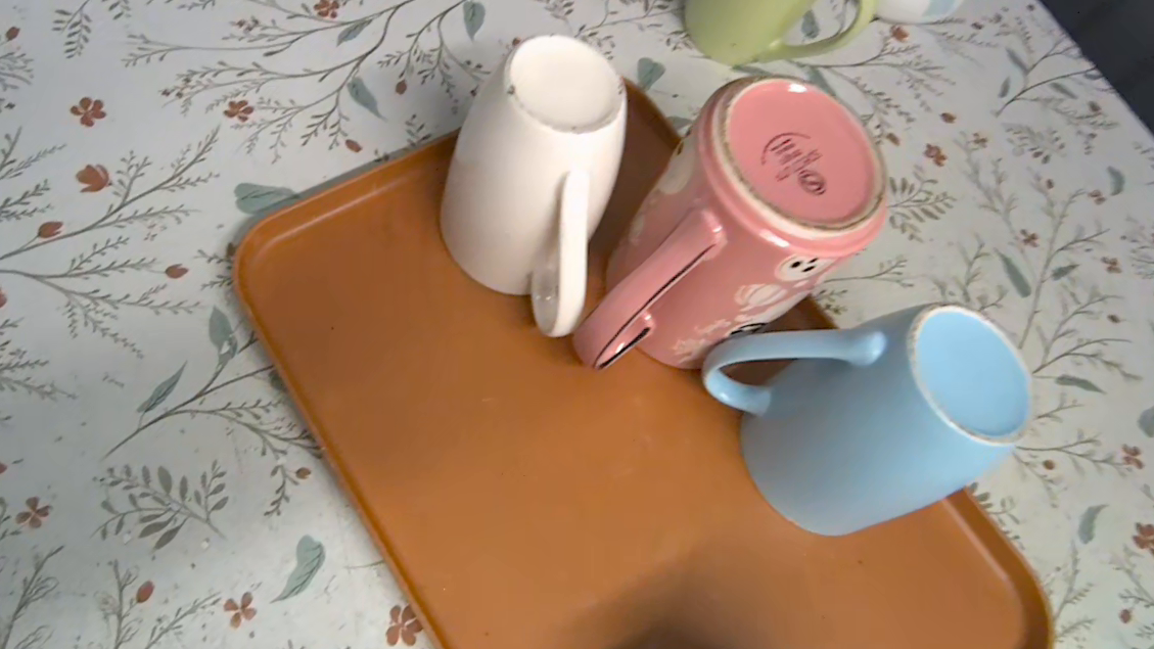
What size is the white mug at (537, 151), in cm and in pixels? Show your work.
Real size ≈ 11.7 cm
Edges: (502, 292), (567, 37)
Apparent size = √((567 - 502)² + (292 - 37)²) = 263 px
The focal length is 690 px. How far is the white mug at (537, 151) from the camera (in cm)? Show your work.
Depth = focal length × real size / apparent size = 690 × 11.7 / 263 = 30.7 cm
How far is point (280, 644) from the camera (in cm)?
28.4
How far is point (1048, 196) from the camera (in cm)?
48.2
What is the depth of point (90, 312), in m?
0.321
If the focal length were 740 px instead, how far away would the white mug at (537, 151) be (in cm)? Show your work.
Depth = focal length × real size / apparent size = 740 × 11.7 / 263 = 32.9 cm
